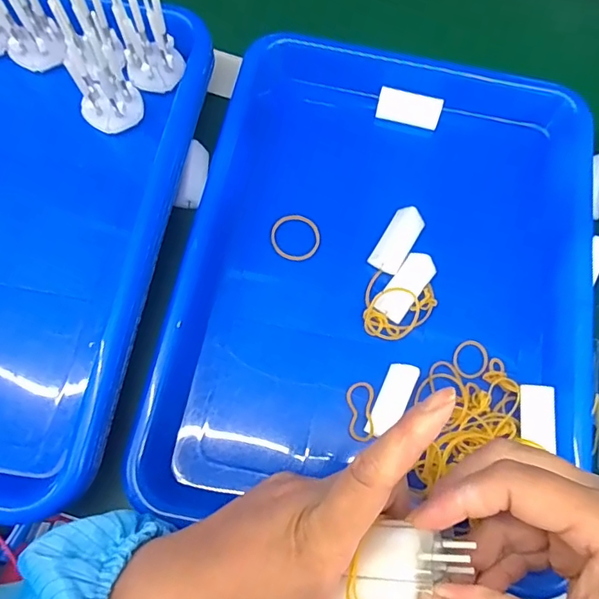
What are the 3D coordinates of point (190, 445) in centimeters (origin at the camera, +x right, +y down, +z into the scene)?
(-6.3, 8.5, 28.5)

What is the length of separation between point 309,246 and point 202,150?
10.3cm

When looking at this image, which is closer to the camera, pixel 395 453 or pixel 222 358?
pixel 395 453

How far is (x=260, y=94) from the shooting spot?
1.140ft

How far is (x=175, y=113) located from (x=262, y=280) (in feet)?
0.391

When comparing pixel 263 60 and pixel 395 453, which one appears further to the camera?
pixel 263 60

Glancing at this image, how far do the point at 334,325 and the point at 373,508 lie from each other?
0.151 m

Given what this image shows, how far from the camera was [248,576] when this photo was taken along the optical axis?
0.588 ft

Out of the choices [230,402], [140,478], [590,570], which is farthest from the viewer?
[230,402]

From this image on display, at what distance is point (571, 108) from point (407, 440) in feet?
0.956

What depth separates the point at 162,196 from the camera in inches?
11.86

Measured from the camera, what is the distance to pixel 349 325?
315mm

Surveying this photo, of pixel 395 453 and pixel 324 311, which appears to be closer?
pixel 395 453

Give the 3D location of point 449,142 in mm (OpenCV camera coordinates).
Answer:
(112, -117, 367)

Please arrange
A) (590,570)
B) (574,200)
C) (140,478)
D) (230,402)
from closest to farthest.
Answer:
(590,570) → (140,478) → (230,402) → (574,200)

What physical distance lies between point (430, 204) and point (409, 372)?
0.438ft

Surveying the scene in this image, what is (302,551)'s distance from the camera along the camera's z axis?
0.587ft

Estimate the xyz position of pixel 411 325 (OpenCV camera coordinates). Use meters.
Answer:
(0.072, 0.017, 0.312)

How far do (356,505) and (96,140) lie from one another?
0.290 meters

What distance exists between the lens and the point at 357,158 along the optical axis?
36.0cm

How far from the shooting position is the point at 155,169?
11.91 inches

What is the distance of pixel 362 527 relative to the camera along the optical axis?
17.7 centimetres

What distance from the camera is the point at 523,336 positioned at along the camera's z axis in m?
0.315
